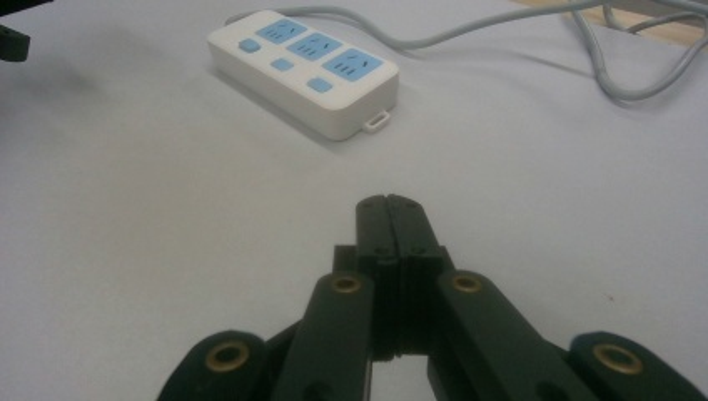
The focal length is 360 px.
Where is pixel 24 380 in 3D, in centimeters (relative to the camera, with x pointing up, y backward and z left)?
(-8.3, -16.7, 15.2)

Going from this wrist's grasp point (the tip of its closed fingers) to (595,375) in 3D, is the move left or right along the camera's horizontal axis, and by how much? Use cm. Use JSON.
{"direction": "right", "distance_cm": 2.7}

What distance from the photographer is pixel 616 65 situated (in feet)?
0.99

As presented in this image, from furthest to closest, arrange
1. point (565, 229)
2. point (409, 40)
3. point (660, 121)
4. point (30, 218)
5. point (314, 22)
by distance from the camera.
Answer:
point (314, 22) > point (409, 40) > point (660, 121) > point (30, 218) > point (565, 229)

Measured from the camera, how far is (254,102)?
0.962 ft

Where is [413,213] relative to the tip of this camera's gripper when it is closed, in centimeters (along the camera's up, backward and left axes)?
(0.3, 0.3, -0.9)

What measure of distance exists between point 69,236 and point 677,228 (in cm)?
35.4

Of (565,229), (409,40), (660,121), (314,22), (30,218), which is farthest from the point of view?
(314,22)

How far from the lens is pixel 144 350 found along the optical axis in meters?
0.17

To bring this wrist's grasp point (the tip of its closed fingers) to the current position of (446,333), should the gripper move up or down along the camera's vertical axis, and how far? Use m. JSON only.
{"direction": "down", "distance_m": 0.018}

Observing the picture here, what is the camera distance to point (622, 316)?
17.3 cm

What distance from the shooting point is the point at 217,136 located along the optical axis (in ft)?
0.89

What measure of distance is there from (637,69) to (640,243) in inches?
7.22

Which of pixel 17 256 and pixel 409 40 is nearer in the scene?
pixel 17 256

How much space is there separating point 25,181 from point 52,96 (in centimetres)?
10.7

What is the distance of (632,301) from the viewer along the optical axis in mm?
177

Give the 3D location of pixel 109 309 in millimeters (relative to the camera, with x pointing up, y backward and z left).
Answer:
(-57, -187, 126)

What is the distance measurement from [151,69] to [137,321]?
0.823ft

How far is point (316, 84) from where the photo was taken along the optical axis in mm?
254

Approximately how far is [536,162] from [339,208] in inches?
5.24

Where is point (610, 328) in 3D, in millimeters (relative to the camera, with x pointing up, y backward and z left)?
(-60, -170, -121)

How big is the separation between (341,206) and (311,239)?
0.03 m

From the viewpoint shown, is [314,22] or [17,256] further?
[314,22]

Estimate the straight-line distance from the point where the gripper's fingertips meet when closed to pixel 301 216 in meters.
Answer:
0.11

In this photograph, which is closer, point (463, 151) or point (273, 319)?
point (273, 319)

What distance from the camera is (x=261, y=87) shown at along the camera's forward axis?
28.5 centimetres

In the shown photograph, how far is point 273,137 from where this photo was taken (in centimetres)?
26.6
